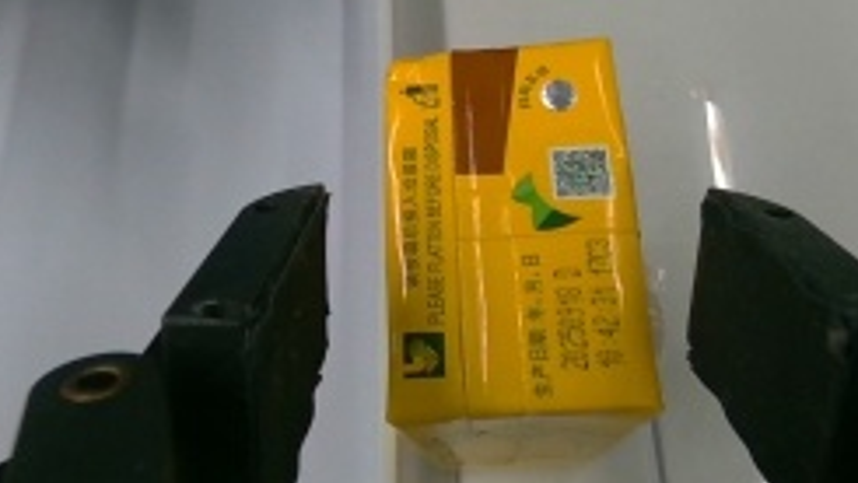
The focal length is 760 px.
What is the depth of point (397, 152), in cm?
12.9
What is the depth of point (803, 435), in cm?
7.6
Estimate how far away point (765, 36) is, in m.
0.26
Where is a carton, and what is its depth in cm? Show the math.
Position in the image: (516, 236)
Endpoints: (387, 264), (638, 241)
Size in the image = sqrt((638 - 387)^2 + (264 - 241)^2) = 252 px
Real size: about 4.0 cm
Distance from the camera = focal length * real size / size in the image = 760 * 4.0 / 252 = 12.1 cm
